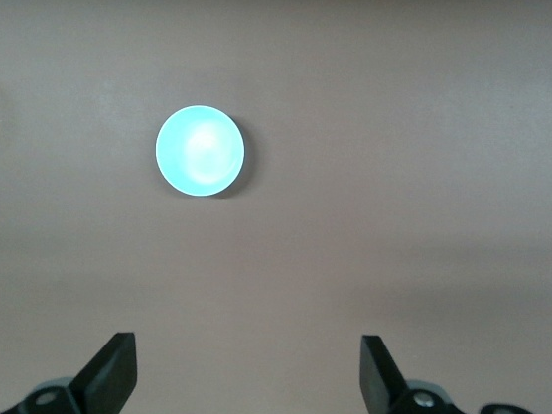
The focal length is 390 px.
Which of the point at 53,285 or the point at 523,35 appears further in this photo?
the point at 53,285

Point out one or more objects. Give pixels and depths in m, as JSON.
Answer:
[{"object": "blue bowl", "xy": [200, 151], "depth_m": 0.551}]

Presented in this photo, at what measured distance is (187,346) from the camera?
59.2 centimetres

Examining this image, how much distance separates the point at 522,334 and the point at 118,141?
2.162 feet

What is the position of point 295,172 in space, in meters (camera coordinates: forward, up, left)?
(0.554, 0.050, -0.028)

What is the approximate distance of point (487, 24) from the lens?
51.6cm

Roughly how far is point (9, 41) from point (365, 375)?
2.180ft

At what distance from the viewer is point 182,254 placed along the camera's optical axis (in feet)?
1.891

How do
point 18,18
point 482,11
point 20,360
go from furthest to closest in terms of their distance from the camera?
point 20,360, point 18,18, point 482,11

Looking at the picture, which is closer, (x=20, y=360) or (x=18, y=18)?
(x=18, y=18)

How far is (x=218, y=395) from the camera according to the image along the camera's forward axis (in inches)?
23.58

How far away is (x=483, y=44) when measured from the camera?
1.704 feet

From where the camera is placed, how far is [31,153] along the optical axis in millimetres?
571

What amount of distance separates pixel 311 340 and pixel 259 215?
204 mm

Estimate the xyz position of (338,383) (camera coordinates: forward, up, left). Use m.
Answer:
(0.585, -0.270, -0.095)

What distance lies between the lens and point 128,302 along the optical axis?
58.9 cm

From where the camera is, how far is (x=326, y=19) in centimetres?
52.7

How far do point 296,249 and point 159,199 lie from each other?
21.6cm
